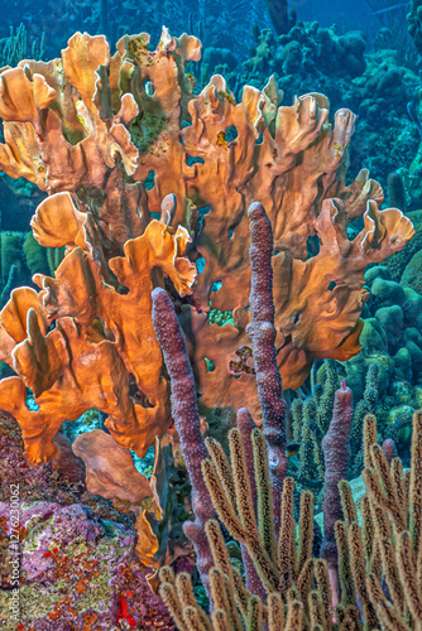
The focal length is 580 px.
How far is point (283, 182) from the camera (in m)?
0.861
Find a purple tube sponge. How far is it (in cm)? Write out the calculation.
Location: (265, 348)
Opposite edges: (255, 202), (278, 530)
Apparent size = sqrt((278 - 255)^2 + (530 - 202)^2) = 329 px
Real size ≈ 40.0 cm
Distance = focal length * real size / apparent size = 580 * 40.0 / 329 = 70.5 cm
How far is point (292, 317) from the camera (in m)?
0.865
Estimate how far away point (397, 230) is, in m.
0.796
